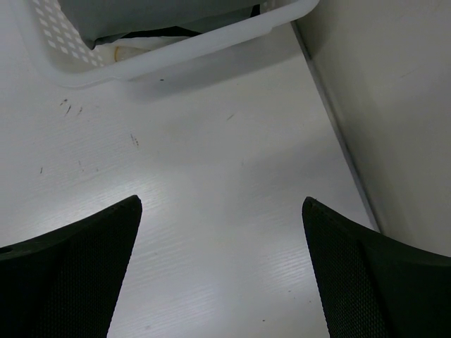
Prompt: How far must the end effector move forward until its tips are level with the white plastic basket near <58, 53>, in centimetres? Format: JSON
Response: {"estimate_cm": 15.1}

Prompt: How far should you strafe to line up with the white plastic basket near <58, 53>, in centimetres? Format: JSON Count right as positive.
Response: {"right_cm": -14.9}

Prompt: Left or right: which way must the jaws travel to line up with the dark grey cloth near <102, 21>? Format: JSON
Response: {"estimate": "left"}

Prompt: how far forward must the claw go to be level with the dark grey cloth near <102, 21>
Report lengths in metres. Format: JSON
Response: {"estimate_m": 0.163}

